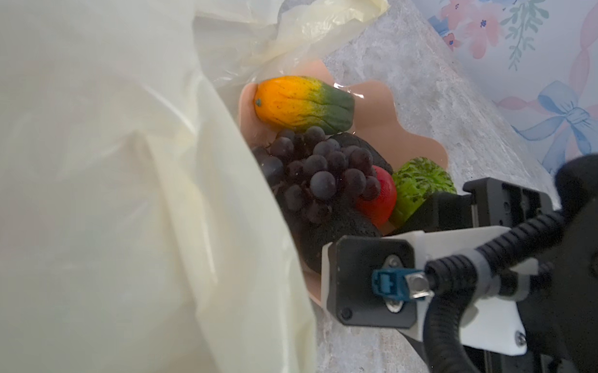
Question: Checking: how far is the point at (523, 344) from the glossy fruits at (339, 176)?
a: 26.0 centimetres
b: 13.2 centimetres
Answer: b

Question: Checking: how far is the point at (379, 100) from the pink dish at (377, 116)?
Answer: 1.7 centimetres.

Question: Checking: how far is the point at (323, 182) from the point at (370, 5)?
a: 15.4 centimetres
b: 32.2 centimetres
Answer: a

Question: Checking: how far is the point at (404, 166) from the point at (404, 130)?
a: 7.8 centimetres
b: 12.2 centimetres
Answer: a

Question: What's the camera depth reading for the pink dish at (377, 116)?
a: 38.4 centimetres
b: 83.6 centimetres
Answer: a

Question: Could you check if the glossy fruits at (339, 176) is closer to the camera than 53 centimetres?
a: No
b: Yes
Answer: b

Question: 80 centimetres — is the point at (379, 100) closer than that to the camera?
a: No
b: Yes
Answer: b

